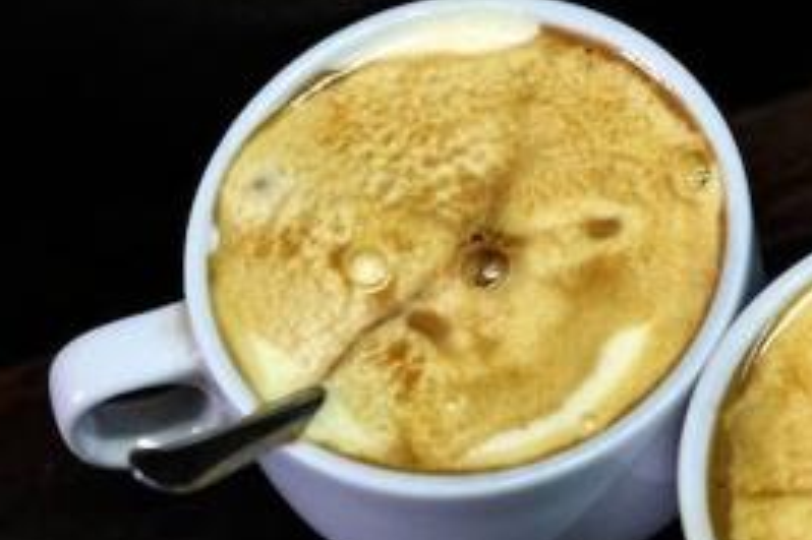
How far is the cup handle at (132, 388) from where the picture was taken? A rough figure will do. Don't use digits.
sixty-two centimetres
narrower than 1.1 centimetres, the cup handle at (132, 388)? Reply YES or NO.
NO
